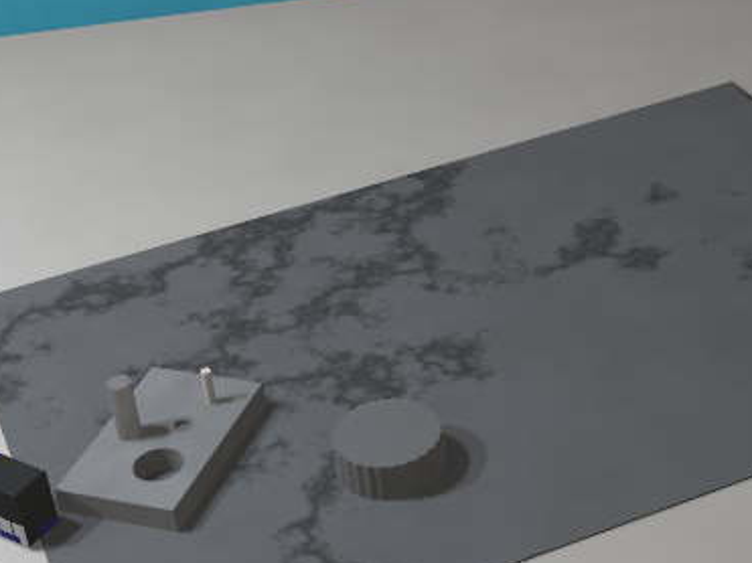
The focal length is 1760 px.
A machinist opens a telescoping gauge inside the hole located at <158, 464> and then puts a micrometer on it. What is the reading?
2.8 cm
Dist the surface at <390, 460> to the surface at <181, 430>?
12.5 cm
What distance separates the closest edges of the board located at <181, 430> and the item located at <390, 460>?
5.9 cm
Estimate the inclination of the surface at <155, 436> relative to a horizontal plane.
0°
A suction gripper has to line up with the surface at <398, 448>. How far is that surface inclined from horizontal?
0°
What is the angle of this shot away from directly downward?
57°
